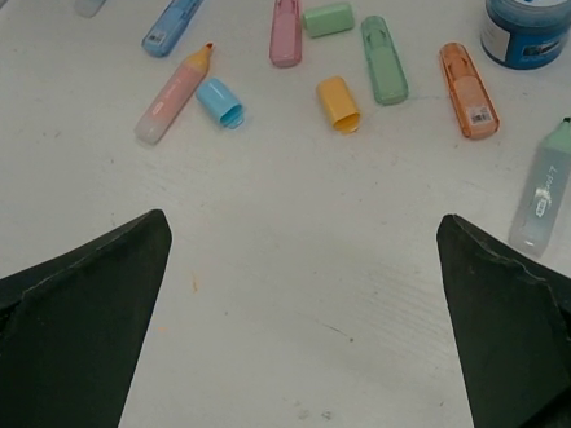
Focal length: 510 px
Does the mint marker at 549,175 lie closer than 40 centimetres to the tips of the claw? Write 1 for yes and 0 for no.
1
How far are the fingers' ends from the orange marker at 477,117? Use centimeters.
25.5 centimetres
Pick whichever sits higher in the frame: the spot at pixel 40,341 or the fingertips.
the fingertips
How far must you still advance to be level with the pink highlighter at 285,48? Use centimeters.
26.7 centimetres
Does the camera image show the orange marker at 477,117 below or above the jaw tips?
above
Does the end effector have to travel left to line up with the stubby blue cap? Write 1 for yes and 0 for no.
1
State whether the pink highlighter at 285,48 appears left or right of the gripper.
left
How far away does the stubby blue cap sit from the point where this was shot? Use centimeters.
41.2 centimetres
